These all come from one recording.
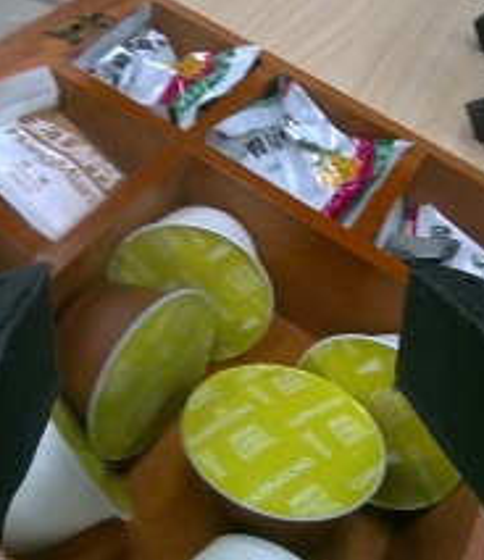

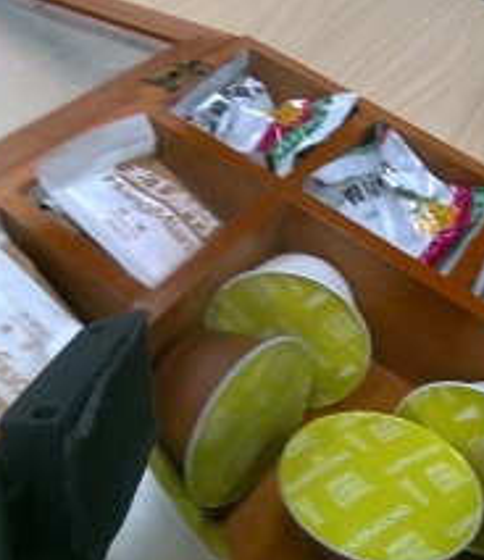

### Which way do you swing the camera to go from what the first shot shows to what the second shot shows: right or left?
left

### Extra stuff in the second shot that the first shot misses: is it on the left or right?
left

